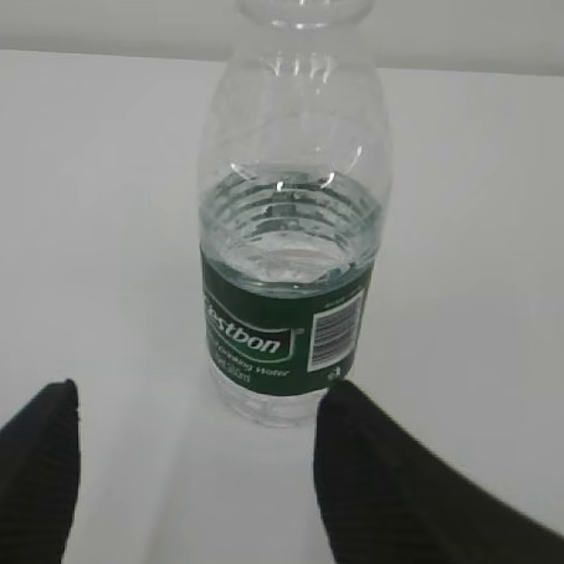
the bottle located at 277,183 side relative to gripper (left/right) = Right.
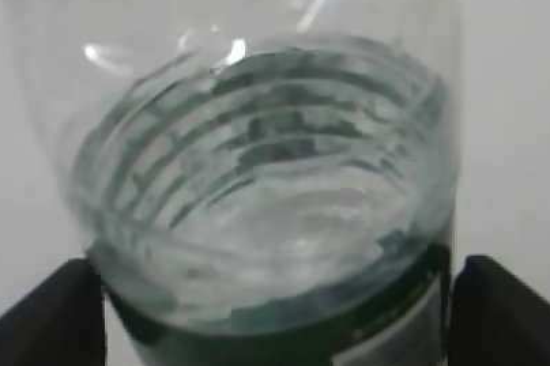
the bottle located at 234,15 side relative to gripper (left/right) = Left.
